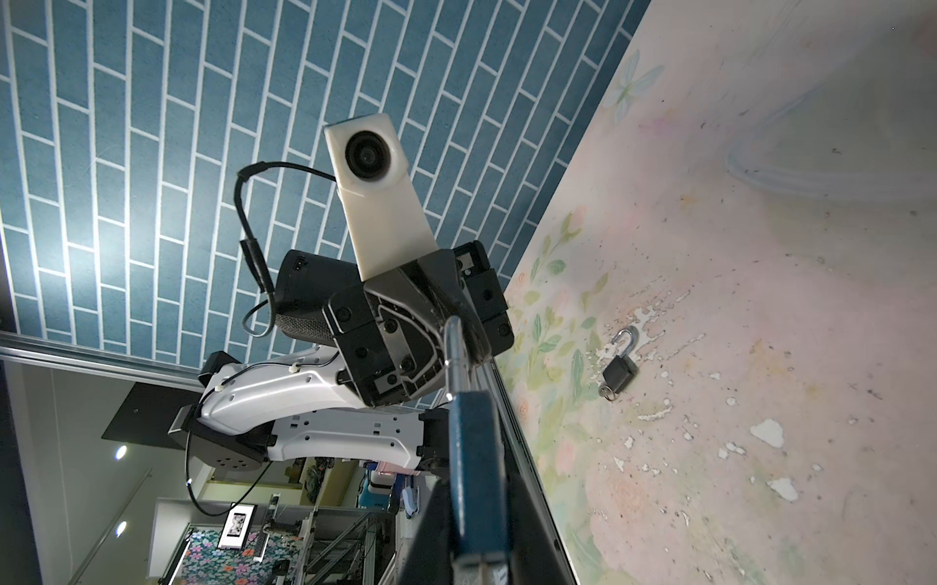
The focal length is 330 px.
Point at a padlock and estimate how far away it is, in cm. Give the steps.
Pixel: (620, 372)
Opposite edges: (612, 400), (633, 326)
Size in pixels = sqrt((633 - 612)^2 + (400 - 326)^2) = 77 px
Actual size: about 8.5 cm
Depth = focal length * actual size / size in pixels = 330 * 8.5 / 77 = 36.4 cm
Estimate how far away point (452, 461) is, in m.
0.08
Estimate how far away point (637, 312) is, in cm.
38.6
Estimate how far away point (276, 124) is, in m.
0.53
